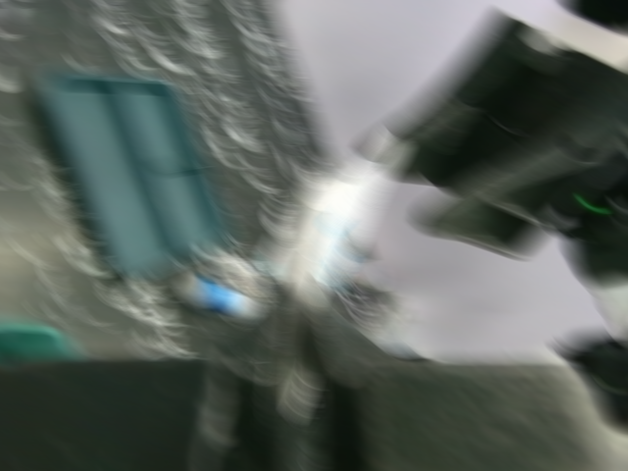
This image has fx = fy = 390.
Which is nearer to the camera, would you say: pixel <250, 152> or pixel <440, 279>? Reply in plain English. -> Pixel <250, 152>.
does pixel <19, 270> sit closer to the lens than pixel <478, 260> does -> Yes.
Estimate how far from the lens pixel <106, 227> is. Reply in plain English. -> Estimated at 373 mm.
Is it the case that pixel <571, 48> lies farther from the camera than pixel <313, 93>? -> No.
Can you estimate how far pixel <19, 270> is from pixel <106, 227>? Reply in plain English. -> About 79 mm apart.
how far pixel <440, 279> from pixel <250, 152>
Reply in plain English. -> Around 494 mm.
